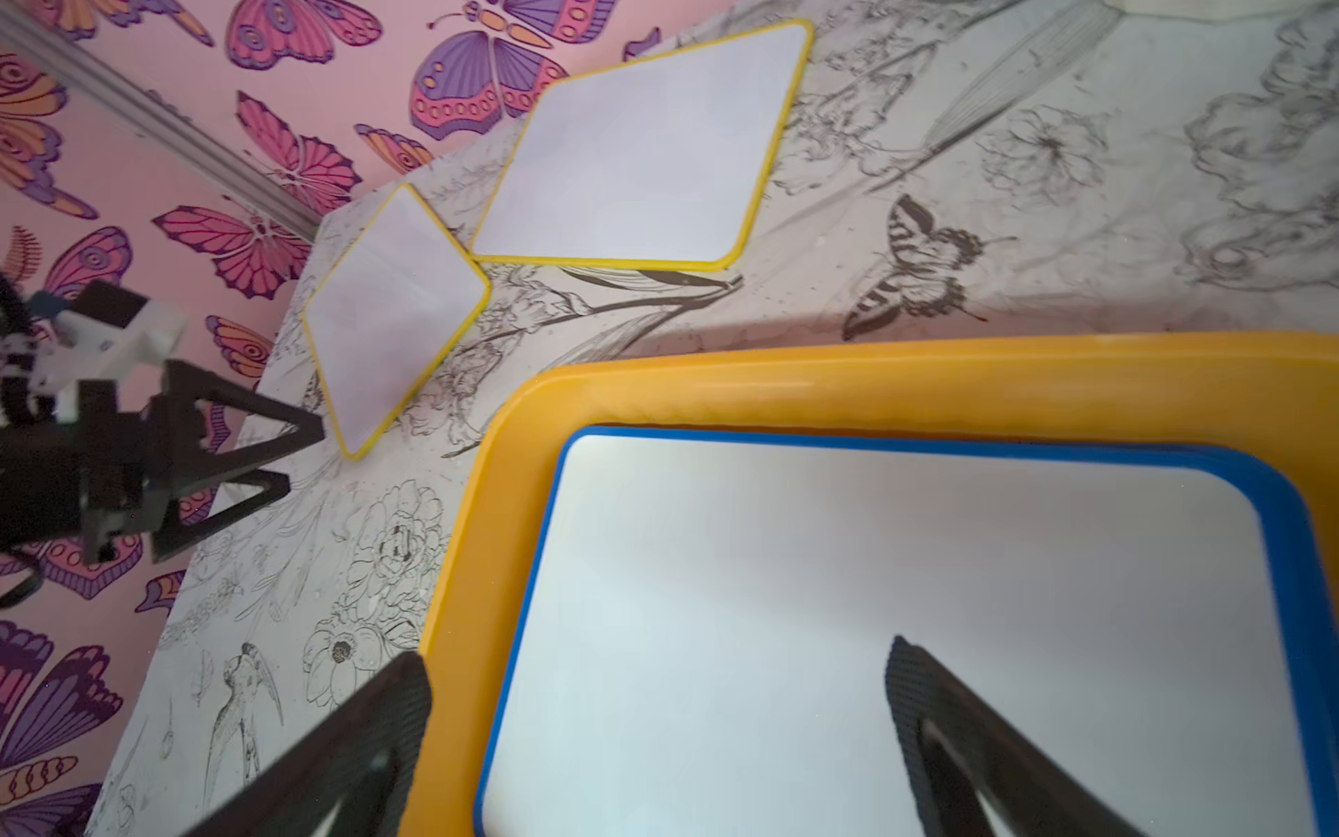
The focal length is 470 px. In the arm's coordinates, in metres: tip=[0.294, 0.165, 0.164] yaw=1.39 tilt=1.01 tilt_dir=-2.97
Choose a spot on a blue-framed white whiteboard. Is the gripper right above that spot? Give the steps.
Blue-framed white whiteboard: at (1169, 684)
Going straight down, the gripper lands at: (822, 670)
Error right in the image ≈ 0.118 m
Error up in the image ≈ -0.002 m
Image right, in the arm's axes = (cos(yaw), sin(yaw)) = (cos(1.39), sin(1.39)) = (0.180, 0.984)
Image up, in the arm's axes = (-sin(yaw), cos(yaw)) = (-0.984, 0.180)
Move = error right × image right + error up × image up = 0.118 × (0.180, 0.984) + (-0.002) × (-0.984, 0.180) = (0.023, 0.116) m
Target = tip + move = (0.294, 0.165) + (0.023, 0.116) = (0.317, 0.281) m
Length of the move = √(0.023² + 0.116²) = 0.118 m
Lined up (within 0.02 m)? 0.118 ≥ 0.02, so no
